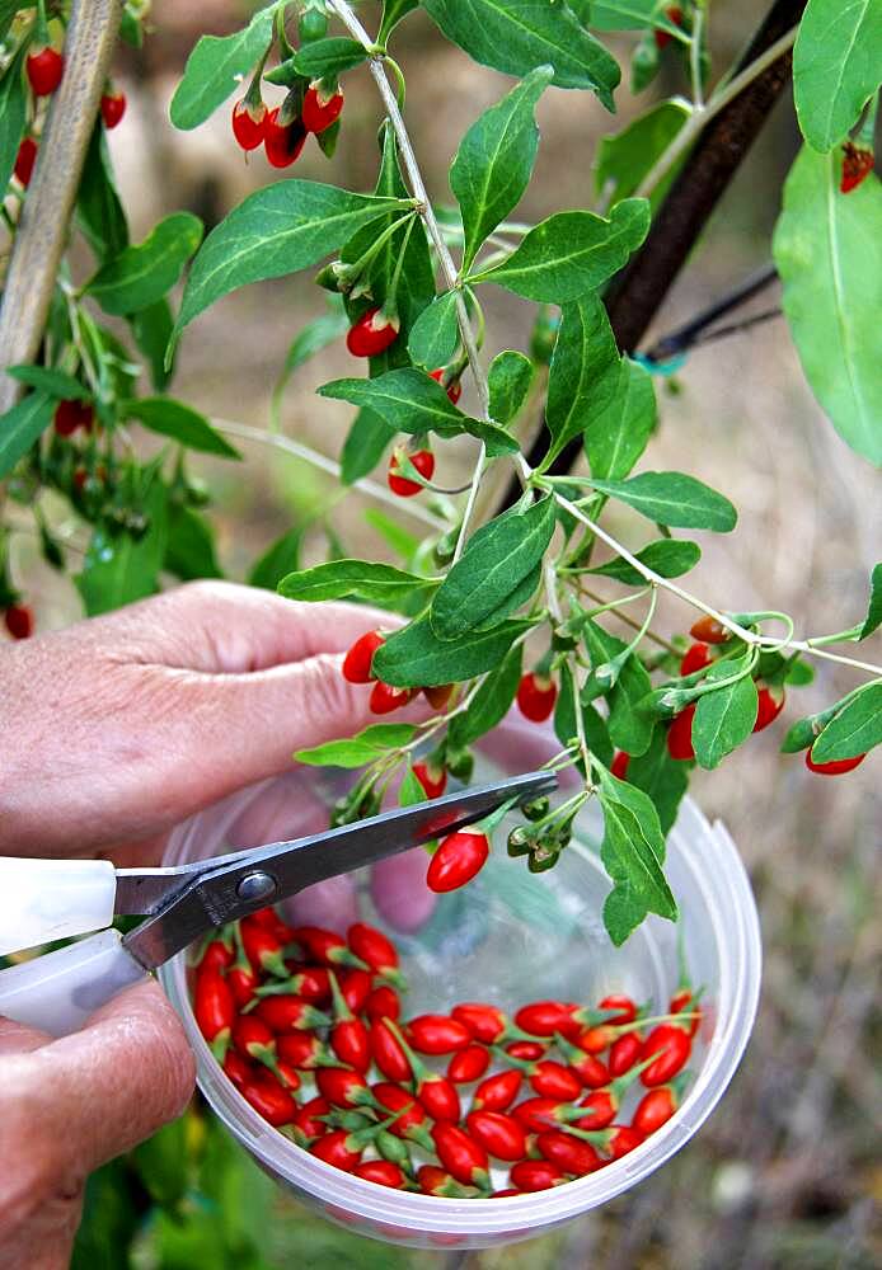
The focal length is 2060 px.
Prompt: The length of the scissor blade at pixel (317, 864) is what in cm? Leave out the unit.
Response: 8.5

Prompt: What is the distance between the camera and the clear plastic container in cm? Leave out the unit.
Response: 48.3

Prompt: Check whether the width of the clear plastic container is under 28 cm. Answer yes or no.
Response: Yes.

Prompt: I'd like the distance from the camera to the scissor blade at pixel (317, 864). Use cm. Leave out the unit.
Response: 38.8

